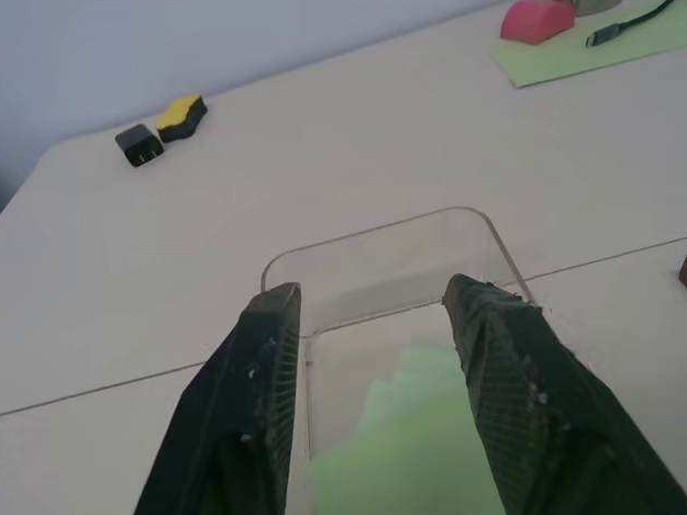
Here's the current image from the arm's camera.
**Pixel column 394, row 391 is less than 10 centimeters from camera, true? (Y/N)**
N

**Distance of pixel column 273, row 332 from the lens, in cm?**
Looks like 7.3 centimeters.

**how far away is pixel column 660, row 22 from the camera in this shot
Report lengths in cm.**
I'd say 38.7 centimeters.

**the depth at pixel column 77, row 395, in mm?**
The camera is 247 millimeters from pixel column 77, row 395.

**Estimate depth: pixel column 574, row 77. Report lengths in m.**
0.360 meters from the camera.

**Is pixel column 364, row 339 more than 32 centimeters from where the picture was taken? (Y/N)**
N

